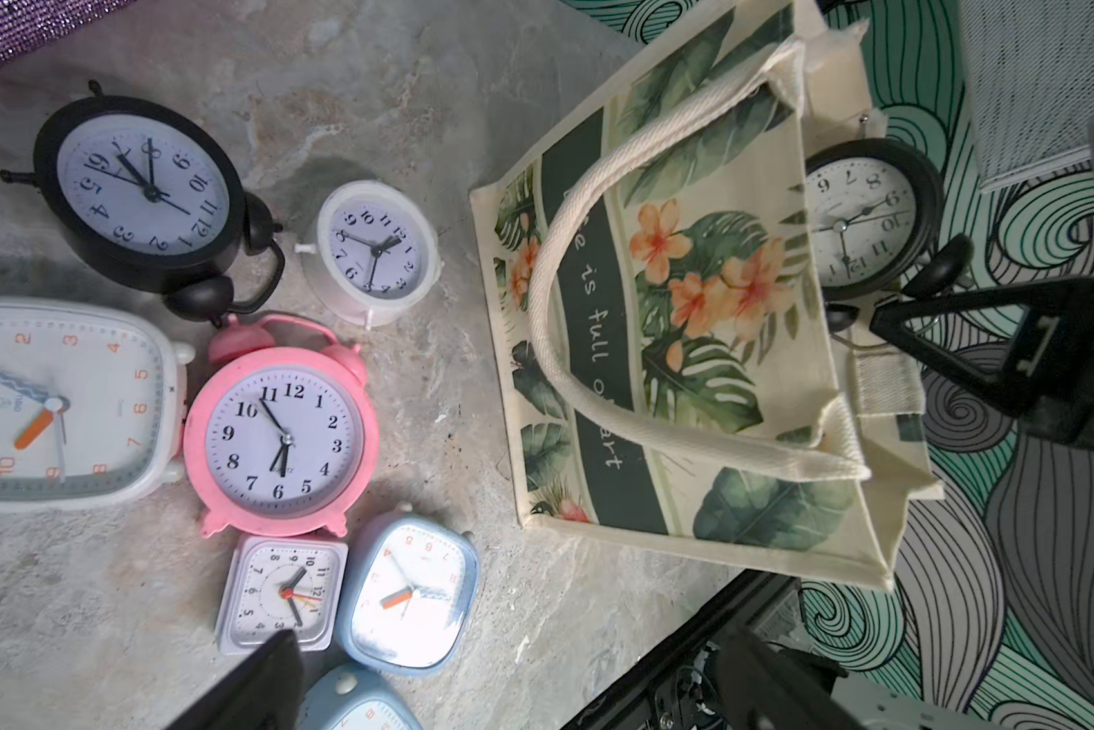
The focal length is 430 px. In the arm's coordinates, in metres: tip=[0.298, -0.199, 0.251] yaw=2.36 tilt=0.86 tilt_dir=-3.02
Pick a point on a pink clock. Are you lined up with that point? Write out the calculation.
Pink clock: pixel (282, 428)
Where the gripper would land, going straight down: (310, 535)
Error right in the image ≈ -0.017 m
Error up in the image ≈ 0.060 m
Image right, in the arm's axes = (cos(yaw), sin(yaw)) = (cos(2.36), sin(2.36)) = (-0.710, 0.704)
Image up, in the arm's axes = (-sin(yaw), cos(yaw)) = (-0.704, -0.710)
Move = error right × image right + error up × image up = -0.017 × (-0.710, 0.704) + 0.060 × (-0.704, -0.710) = (-0.030, -0.055) m
New position = tip + move = (0.298, -0.199) + (-0.030, -0.055) = (0.268, -0.254) m
Length of the move = √((-0.030)² + (-0.055)²) = 0.063 m
Lined up (within 0.02 m)? 0.063 ≥ 0.02, so no
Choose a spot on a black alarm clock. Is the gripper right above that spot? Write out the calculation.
Black alarm clock: pixel (136, 178)
Where the gripper would land, going straight down: (310, 535)
Error right in the image ≈ -0.100 m
Error up in the image ≈ 0.182 m
Image right, in the arm's axes = (cos(yaw), sin(yaw)) = (cos(2.36), sin(2.36)) = (-0.710, 0.704)
Image up, in the arm's axes = (-sin(yaw), cos(yaw)) = (-0.704, -0.710)
Move = error right × image right + error up × image up = -0.100 × (-0.710, 0.704) + 0.182 × (-0.704, -0.710) = (-0.057, -0.200) m
New position = tip + move = (0.298, -0.199) + (-0.057, -0.200) = (0.241, -0.399) m
Length of the move = √((-0.057)² + (-0.200)²) = 0.208 m
Lined up (within 0.02 m)? 0.208 ≥ 0.02, so no
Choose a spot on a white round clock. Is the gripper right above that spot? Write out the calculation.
White round clock: pixel (372, 261)
Where the gripper would land, going straight down: (310, 535)
Error right in the image ≈ 0.030 m
Error up in the image ≈ 0.174 m
Image right, in the arm's axes = (cos(yaw), sin(yaw)) = (cos(2.36), sin(2.36)) = (-0.710, 0.704)
Image up, in the arm's axes = (-sin(yaw), cos(yaw)) = (-0.704, -0.710)
Move = error right × image right + error up × image up = 0.030 × (-0.710, 0.704) + 0.174 × (-0.704, -0.710) = (-0.144, -0.102) m
New position = tip + move = (0.298, -0.199) + (-0.144, -0.102) = (0.154, -0.301) m
Length of the move = √((-0.144)² + (-0.102)²) = 0.176 m
Lined up (within 0.02 m)? 0.176 ≥ 0.02, so no
